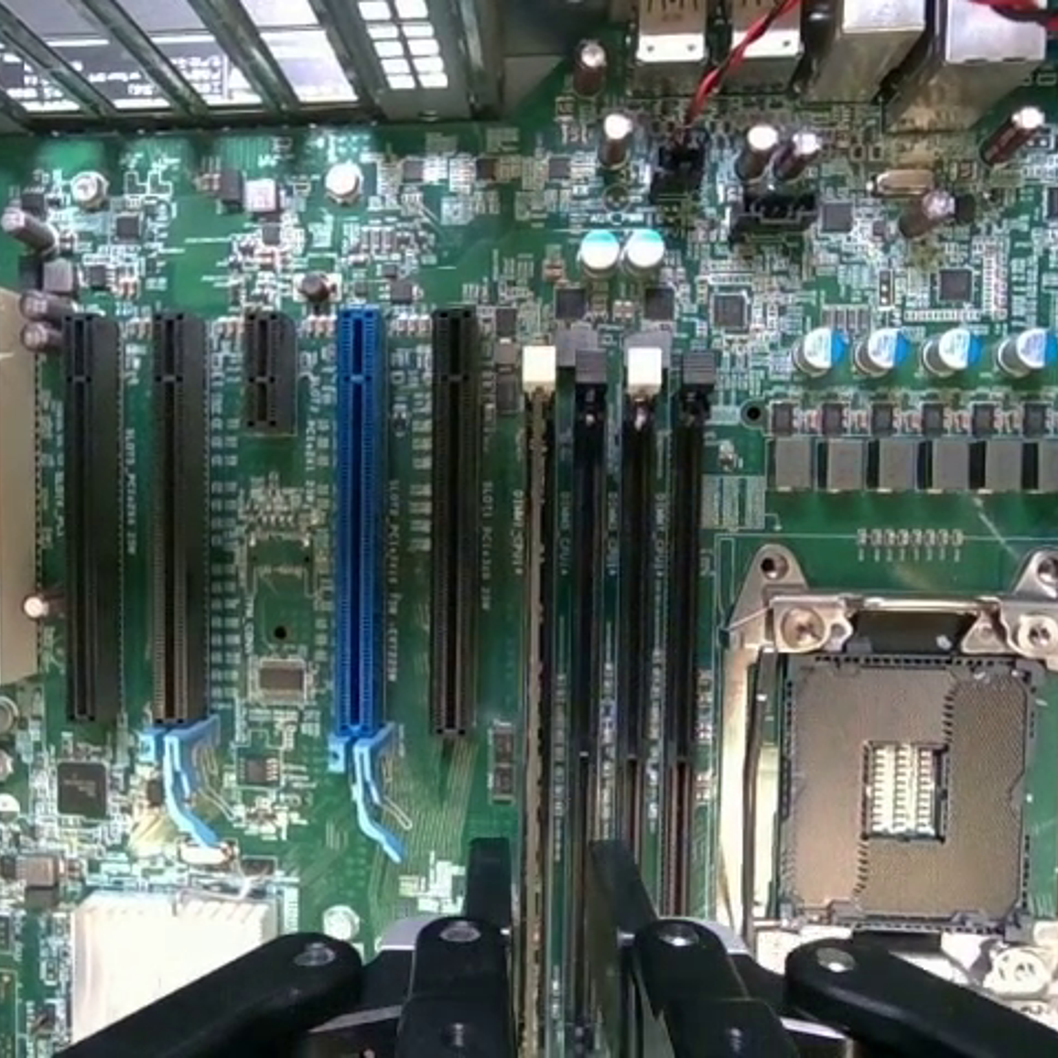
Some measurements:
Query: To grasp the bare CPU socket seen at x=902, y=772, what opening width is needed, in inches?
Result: 1.9 in.
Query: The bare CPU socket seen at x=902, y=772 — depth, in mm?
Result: 183 mm.
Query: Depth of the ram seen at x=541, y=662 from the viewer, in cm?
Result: 18.4 cm.
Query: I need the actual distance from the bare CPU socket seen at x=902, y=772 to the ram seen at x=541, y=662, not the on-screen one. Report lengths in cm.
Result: 8.0 cm.
